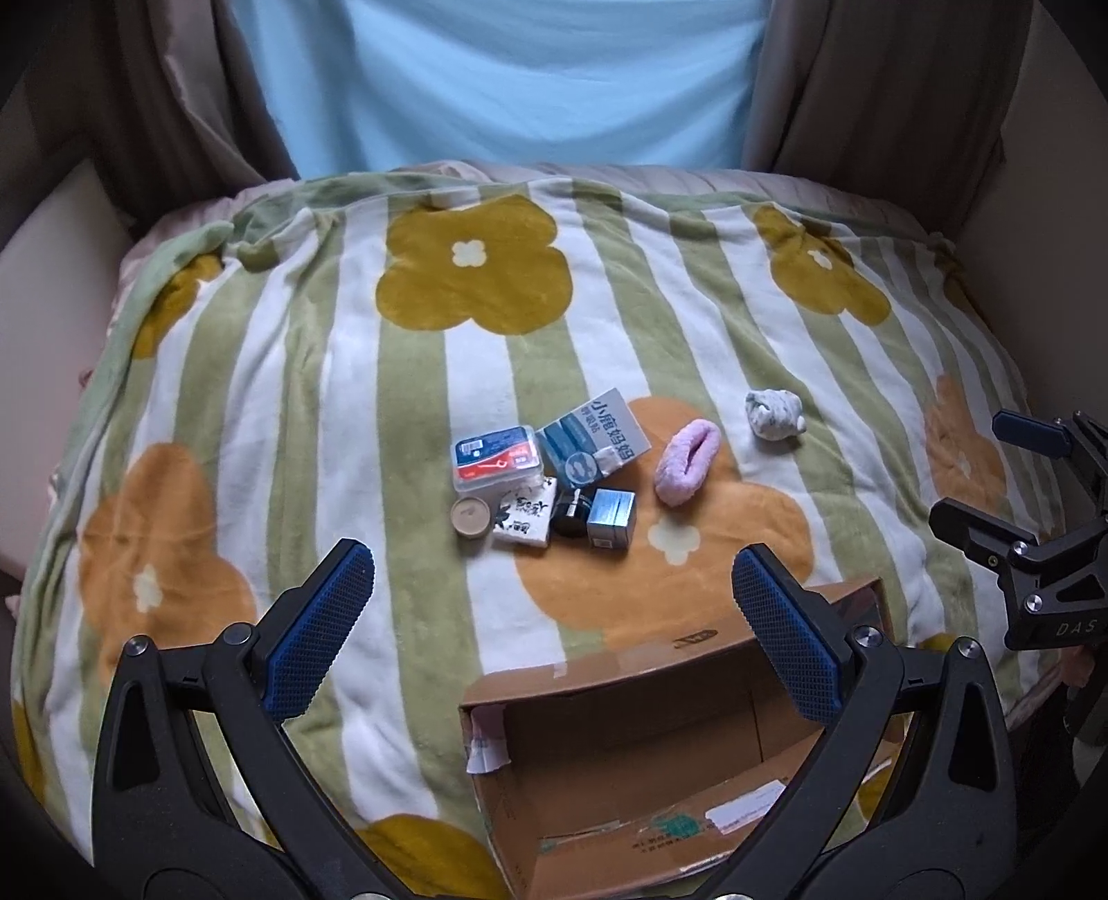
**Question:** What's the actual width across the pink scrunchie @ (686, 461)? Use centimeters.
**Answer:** 4.6 centimeters

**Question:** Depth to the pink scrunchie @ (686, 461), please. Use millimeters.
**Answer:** 372 millimeters

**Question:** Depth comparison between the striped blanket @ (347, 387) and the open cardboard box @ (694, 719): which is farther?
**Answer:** the striped blanket

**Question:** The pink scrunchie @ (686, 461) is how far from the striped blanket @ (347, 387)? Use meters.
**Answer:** 0.342 meters

